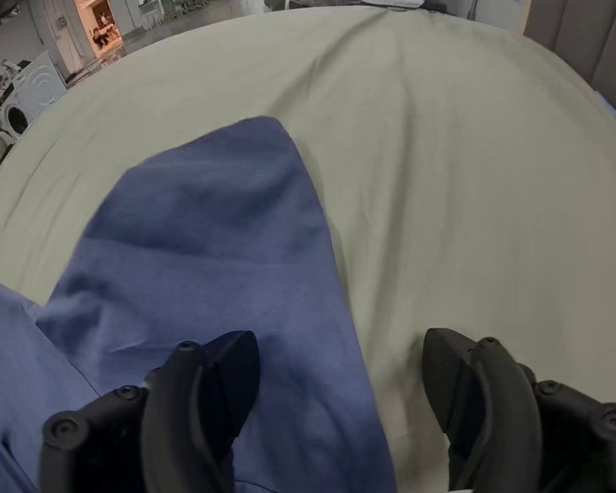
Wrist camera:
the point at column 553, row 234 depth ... 11 centimetres
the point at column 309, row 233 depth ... 13 centimetres
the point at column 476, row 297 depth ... 10 centimetres
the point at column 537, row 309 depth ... 9 centimetres
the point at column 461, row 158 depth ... 14 centimetres
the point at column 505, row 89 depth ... 19 centimetres
